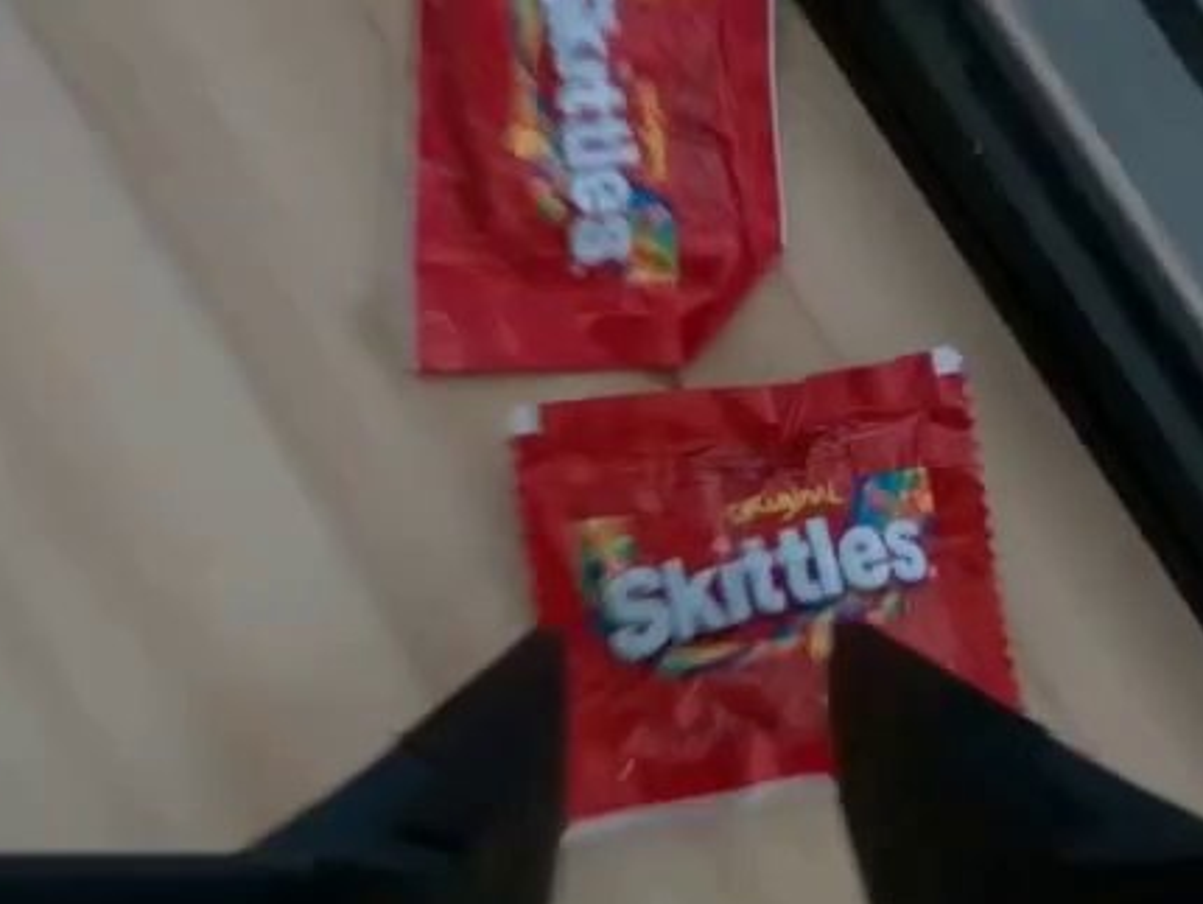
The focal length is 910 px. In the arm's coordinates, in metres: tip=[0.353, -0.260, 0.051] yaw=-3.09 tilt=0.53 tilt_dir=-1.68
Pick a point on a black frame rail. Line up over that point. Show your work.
Black frame rail: at (1142, 362)
Spot straight below the gripper: (627, 660)
Gap right in the image ≈ 0.092 m
Gap up in the image ≈ 0.053 m
Image right, in the arm's axes = (cos(yaw), sin(yaw)) = (cos(-3.09), sin(-3.09)) = (-0.999, -0.052)
Image up, in the arm's axes = (-sin(yaw), cos(yaw)) = (0.052, -0.999)
Move = gap right * image right + gap up * image up = 0.092 * (-0.999, -0.052) + 0.053 * (0.052, -0.999) = (-0.089, -0.058) m
Target = tip + move = (0.353, -0.260) + (-0.089, -0.058) = (0.264, -0.318) m
Length of the move = sqrt((-0.089)^2 + (-0.058)^2) = 0.106 m
Lined up to begin with (within 0.02 m)? 0.106 >= 0.02, so no
